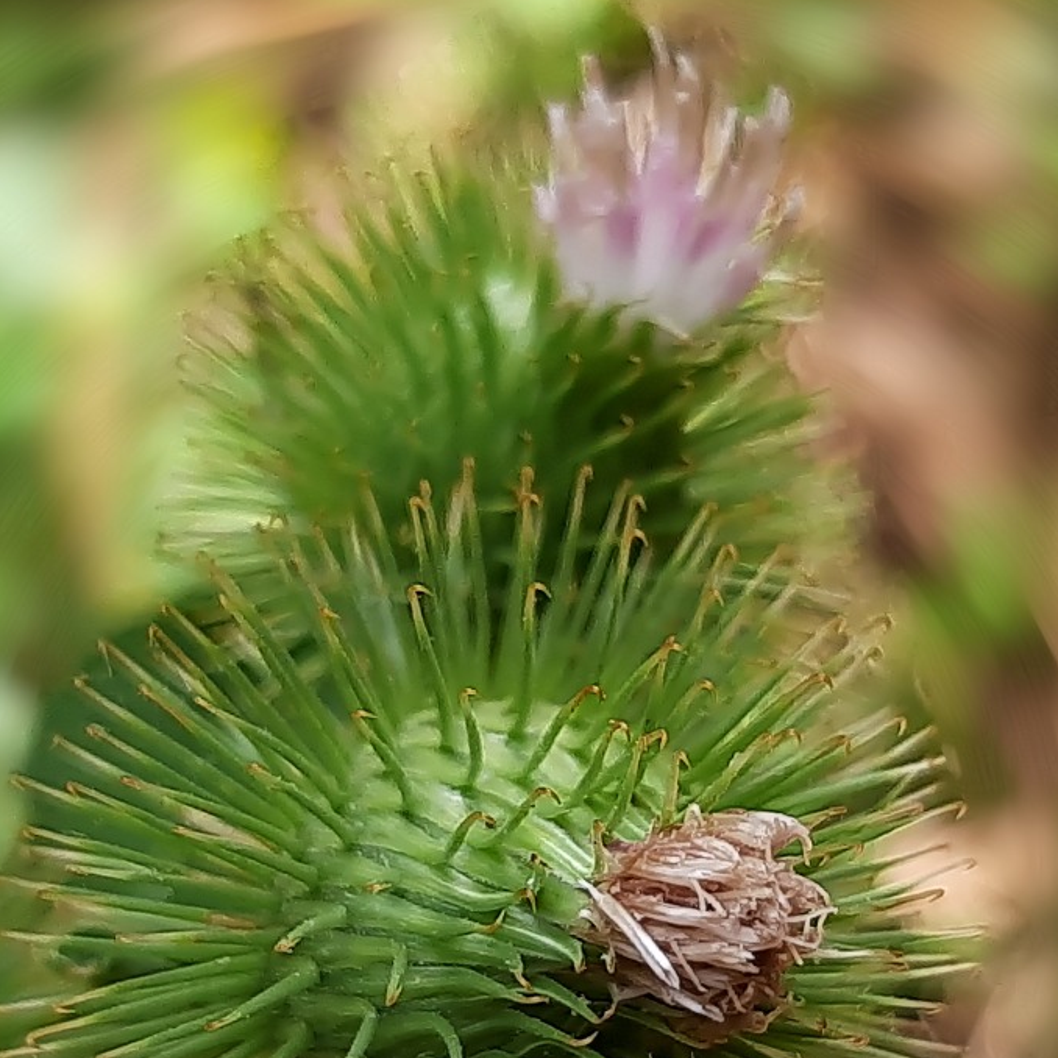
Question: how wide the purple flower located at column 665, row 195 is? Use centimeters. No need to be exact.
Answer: 1 cm

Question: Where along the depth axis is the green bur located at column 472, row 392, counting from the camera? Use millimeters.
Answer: 104 mm

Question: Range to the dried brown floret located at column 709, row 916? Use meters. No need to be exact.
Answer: 0.09 m

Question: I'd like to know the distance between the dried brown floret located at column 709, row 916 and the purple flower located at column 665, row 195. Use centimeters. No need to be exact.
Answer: 3 cm

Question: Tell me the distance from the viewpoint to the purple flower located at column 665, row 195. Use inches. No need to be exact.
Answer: 4 in

